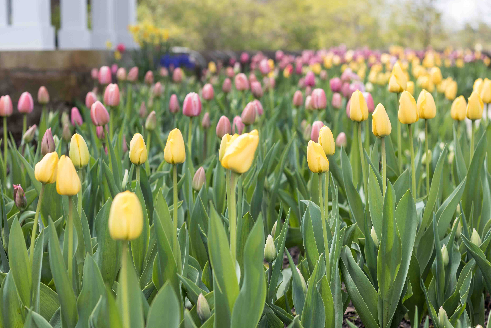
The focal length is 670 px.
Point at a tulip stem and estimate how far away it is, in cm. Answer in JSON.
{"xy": [35, 222], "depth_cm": 106.6}
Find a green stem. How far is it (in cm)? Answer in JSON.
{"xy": [412, 162], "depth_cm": 128.0}
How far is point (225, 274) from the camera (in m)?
0.962
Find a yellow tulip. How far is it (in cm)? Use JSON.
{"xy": [125, 217], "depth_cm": 84.4}
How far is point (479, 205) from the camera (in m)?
1.416
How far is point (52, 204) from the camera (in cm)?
134.5
